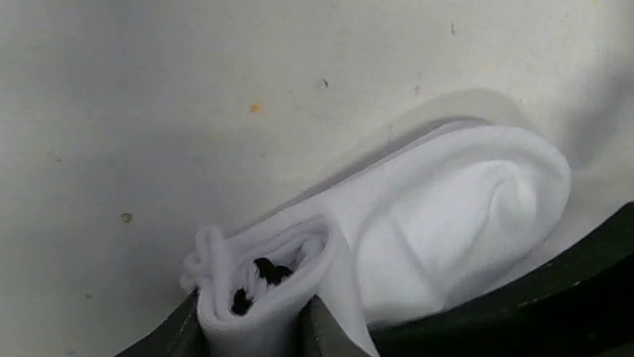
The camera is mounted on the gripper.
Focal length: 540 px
Which way is the white sock near 416,234 from the gripper, left or right?
A. right B. left
A.
How far ahead, along the approach direction, is the white sock near 416,234 from the gripper fingers?
A. 4.3cm B. 6.7cm
A.
